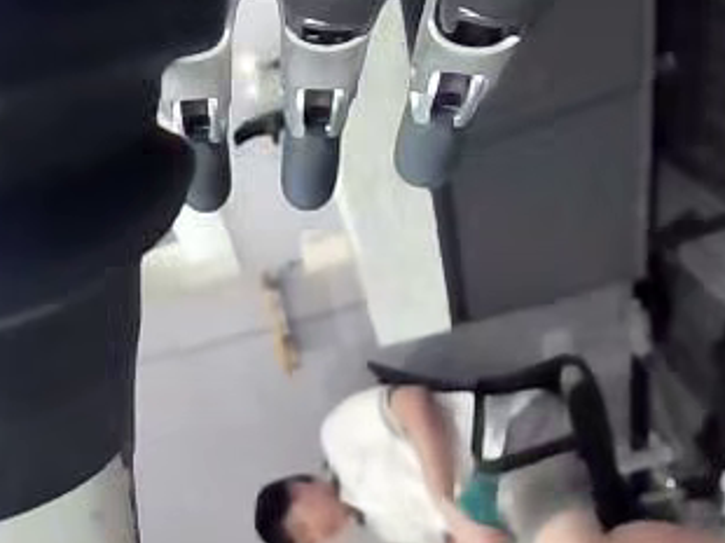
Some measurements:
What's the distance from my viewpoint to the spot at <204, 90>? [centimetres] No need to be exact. 11 centimetres
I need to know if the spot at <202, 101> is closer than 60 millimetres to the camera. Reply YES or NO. NO
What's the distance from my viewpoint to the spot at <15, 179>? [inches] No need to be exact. 2 inches
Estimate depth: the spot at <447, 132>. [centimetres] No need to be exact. 18 centimetres
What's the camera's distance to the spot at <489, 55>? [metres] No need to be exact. 0.14 metres
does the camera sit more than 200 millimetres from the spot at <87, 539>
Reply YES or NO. NO
